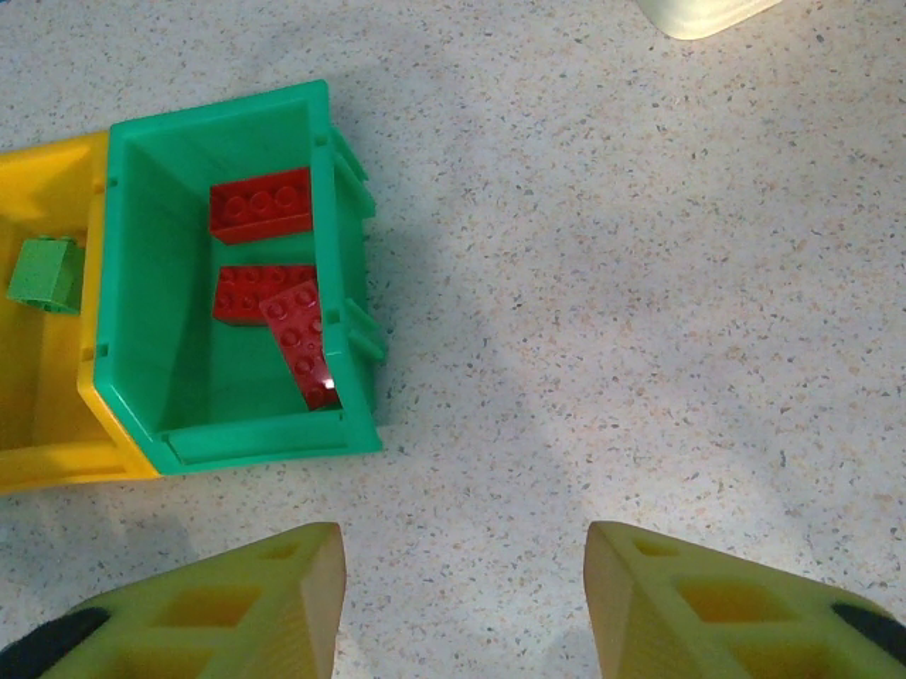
Of the right or left border of the picture, which does the yellow bin @ (36,413) sit nearer to?
Left.

The small green plastic brick @ (46,282) would end up on which side, left or right, if the picture were turned through 360°?
Left.

If something struck the small green plastic brick @ (46,282) on its right as seen in the photo, would the small green plastic brick @ (46,282) move toward the middle or the edge of the frame?
The edge.

Turning the camera which way, right or left, would succeed in moving the yellow bin @ (36,413) toward the centre of the frame?
Left.

